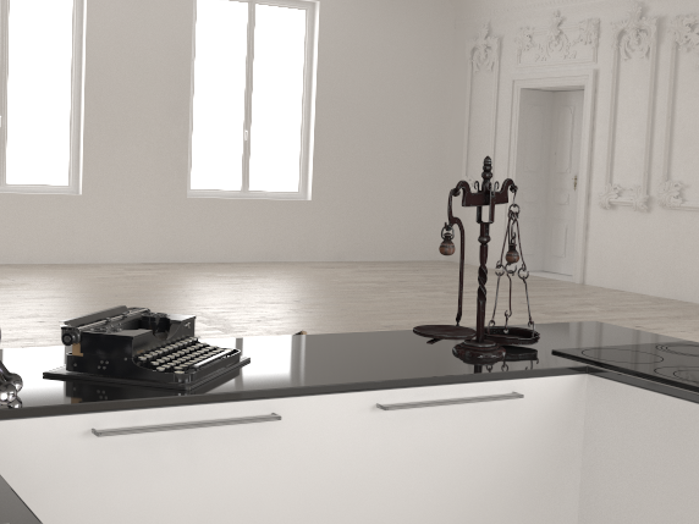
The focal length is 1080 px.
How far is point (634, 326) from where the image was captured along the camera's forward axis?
967 centimetres

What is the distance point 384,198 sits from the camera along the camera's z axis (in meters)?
15.0

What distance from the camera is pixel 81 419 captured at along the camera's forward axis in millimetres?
1942

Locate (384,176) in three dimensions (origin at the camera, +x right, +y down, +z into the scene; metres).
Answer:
(0.48, -1.19, 15.00)

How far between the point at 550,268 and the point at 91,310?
7342mm

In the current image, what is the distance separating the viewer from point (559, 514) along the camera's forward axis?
8.43 feet

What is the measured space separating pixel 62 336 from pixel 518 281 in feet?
37.1

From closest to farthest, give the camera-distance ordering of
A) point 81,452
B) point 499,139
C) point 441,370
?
point 81,452 → point 441,370 → point 499,139

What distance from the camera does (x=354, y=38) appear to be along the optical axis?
1454 centimetres

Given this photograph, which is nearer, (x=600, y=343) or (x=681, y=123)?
(x=600, y=343)

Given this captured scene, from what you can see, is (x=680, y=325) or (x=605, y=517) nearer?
(x=605, y=517)

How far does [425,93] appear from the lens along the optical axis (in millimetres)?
15216

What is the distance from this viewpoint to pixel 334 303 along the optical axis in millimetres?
10303

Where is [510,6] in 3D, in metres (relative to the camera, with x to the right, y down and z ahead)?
(2.13, -3.38, 14.31)

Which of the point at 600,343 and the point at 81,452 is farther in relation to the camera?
the point at 600,343

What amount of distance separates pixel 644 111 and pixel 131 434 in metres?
11.2

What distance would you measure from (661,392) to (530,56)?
12.1 metres

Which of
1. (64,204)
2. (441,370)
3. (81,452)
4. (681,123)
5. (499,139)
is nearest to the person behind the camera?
(81,452)

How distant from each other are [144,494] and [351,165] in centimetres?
1282

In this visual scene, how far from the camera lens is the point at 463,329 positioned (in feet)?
8.28

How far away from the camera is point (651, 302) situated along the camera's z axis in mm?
11620

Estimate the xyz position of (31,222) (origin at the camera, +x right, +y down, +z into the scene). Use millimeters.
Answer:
(-3718, -457, 12555)

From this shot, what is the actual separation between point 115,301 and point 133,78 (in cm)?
418
